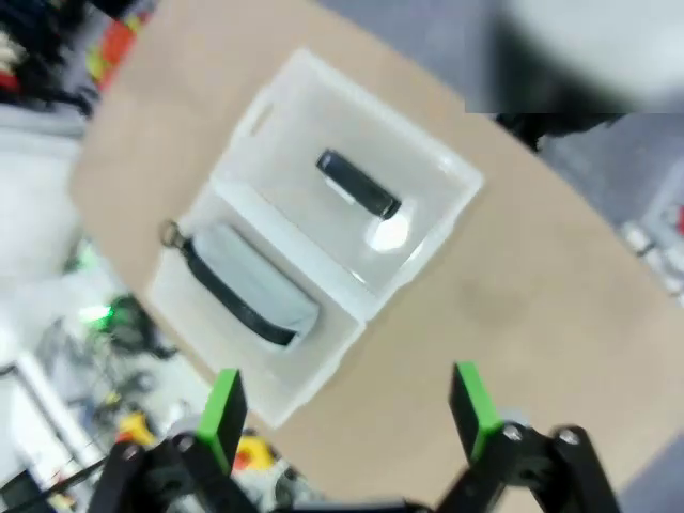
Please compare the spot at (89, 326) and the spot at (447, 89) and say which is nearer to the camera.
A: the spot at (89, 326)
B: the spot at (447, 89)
B
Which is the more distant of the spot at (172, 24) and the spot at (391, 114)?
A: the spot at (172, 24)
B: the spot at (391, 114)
A
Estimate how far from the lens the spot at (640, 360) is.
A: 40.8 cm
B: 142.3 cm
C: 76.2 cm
A
